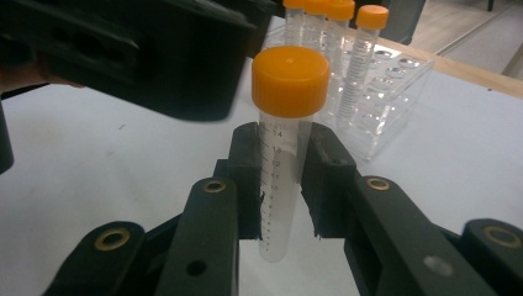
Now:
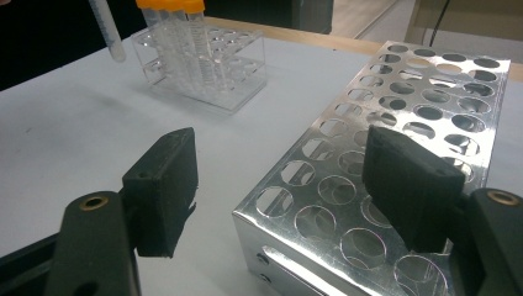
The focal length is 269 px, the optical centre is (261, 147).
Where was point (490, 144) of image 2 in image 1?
out of view
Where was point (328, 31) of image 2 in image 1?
[408, 42]
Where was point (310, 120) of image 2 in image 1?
[482, 195]
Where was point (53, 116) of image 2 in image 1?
[148, 114]
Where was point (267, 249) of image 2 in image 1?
out of view
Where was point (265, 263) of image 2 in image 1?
out of view
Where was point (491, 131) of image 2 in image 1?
out of view
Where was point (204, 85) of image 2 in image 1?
[339, 116]
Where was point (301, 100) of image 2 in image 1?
[461, 159]
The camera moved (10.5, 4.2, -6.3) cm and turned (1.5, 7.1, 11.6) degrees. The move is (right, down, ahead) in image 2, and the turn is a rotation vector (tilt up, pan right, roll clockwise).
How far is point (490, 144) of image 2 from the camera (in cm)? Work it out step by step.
Same point in image 1: out of view, so can't triangulate
Depth ~ 15.6 cm
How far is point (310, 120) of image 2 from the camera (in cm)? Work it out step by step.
Same point in image 1: (482, 195)
Lens distortion: small
Without the rotation = (482, 195) rotated by (-1.5, -7.1, -11.6) degrees = (437, 159)
Shift in x = 437 - 310 = 127 px
Pixels from centre = 437 - 261 = 176 px
Depth = (focal length * move right - pixels from centre * move ahead) / shift = (269 * 10.5 - 176 * (-6.3)) / 127 = (2824.5 - (-1108.8)) / 127 = 3933.3 / 127 = 31.0 cm
